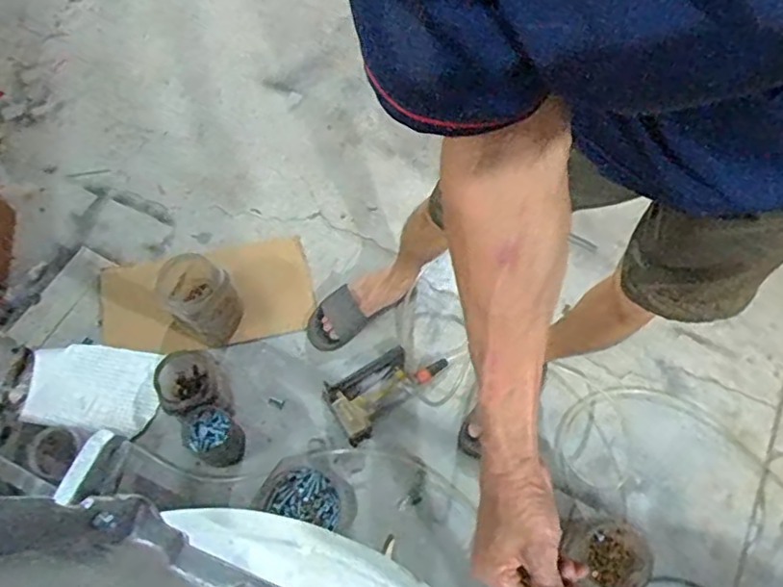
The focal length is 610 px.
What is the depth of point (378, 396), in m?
1.237
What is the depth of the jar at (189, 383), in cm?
119.7
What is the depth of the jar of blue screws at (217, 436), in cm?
116.1
